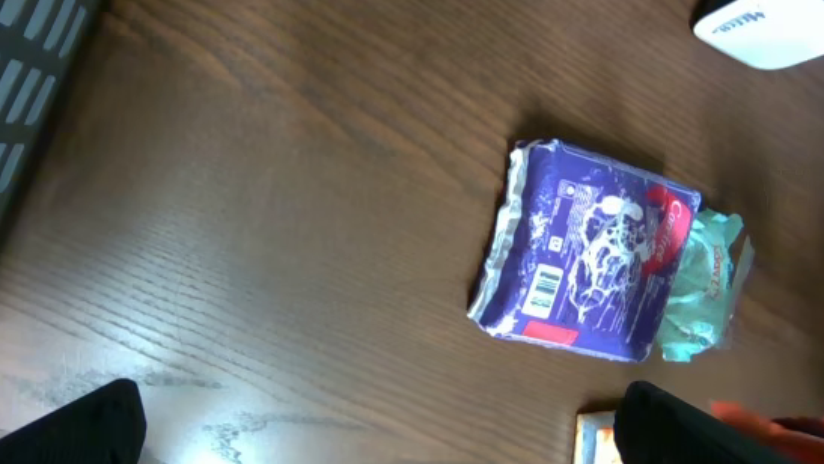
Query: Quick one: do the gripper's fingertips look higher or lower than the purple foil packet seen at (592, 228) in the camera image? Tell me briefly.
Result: The gripper's fingertips are lower in the camera image.
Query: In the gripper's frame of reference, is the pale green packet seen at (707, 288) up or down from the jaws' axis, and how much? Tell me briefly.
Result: Move 5 inches down.
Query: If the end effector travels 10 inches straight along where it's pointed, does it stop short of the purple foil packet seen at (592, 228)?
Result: No.
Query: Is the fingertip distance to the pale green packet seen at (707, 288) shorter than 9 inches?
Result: No.
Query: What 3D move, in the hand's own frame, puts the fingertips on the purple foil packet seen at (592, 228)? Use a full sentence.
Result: You'd move 5 inches to the right, 2 inches down and 8 inches forward.
